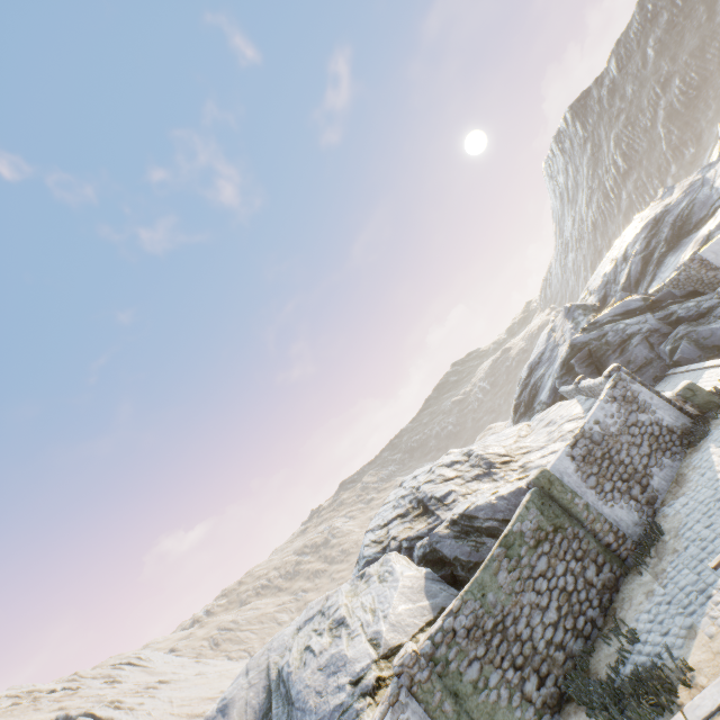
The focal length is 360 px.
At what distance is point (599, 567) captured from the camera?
998 cm

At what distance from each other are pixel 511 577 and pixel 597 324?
19574 millimetres

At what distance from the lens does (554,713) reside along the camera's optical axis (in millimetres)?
8258

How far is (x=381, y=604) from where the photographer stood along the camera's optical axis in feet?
38.3

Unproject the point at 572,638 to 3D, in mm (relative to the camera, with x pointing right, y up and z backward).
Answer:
(5334, -7003, -9055)

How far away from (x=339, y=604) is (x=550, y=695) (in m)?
7.00

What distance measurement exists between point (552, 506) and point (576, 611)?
257 centimetres

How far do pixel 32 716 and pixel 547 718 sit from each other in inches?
1761

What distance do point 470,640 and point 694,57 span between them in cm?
11692

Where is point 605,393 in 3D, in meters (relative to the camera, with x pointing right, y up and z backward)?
(8.96, -1.21, -13.12)

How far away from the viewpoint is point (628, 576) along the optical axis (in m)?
9.83

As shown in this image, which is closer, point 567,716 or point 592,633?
point 567,716

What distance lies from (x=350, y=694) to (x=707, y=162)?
98980mm

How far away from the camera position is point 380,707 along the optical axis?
8.11 meters

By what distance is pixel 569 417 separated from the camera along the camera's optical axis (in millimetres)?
18984

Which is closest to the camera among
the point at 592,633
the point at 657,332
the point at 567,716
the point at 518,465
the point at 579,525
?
the point at 567,716

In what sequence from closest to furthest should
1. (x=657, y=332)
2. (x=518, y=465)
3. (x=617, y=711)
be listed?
(x=617, y=711)
(x=518, y=465)
(x=657, y=332)

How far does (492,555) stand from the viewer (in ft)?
32.8

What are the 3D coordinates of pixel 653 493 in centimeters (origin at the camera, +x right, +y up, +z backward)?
(913, -415, -1122)

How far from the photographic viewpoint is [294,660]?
11703mm

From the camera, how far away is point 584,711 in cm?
774

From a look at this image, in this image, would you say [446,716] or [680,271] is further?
[680,271]

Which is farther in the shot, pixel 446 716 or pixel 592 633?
pixel 592 633
